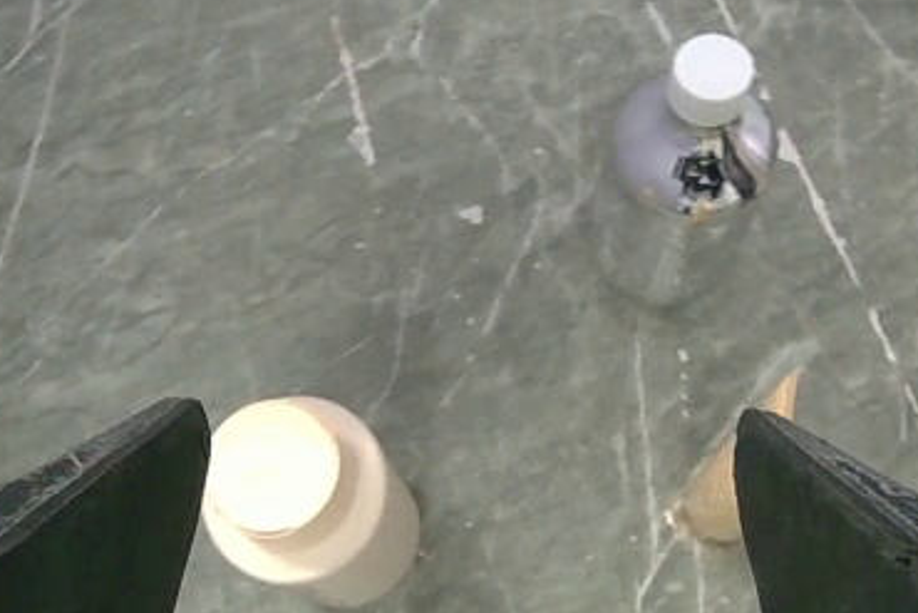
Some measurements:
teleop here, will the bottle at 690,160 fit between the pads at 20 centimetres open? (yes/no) Yes
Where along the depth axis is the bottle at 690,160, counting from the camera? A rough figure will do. About 40 centimetres
